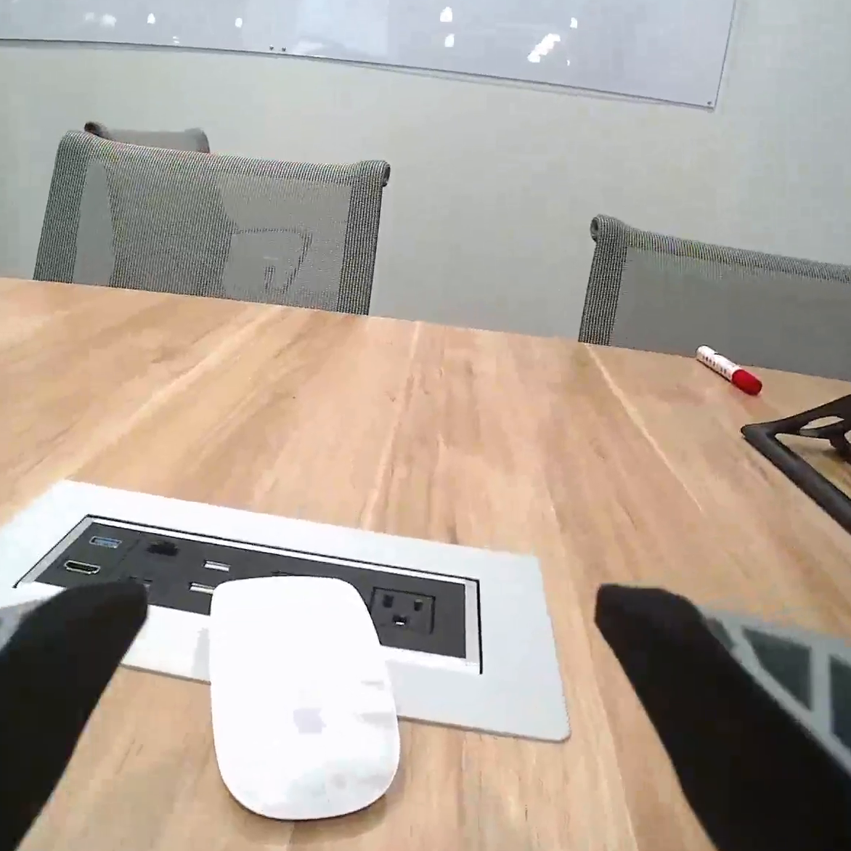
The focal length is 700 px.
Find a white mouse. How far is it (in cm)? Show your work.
Position in the image: (305, 721)
Edges: (211, 704), (391, 690)
Size in the image = √((391 − 211)² + (704 − 690)²) = 181 px
Real size ≈ 5.6 cm
Depth = focal length × real size ÷ size in the image = 700 × 5.6 ÷ 181 = 21.7 cm
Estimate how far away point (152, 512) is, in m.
0.343
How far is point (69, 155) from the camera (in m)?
0.912
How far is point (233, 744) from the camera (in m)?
0.198
